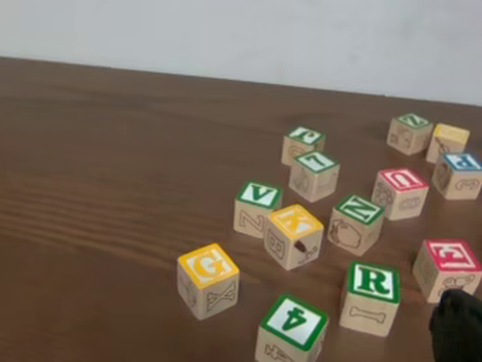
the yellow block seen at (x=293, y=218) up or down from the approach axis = down
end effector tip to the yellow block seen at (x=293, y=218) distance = 9.7 inches
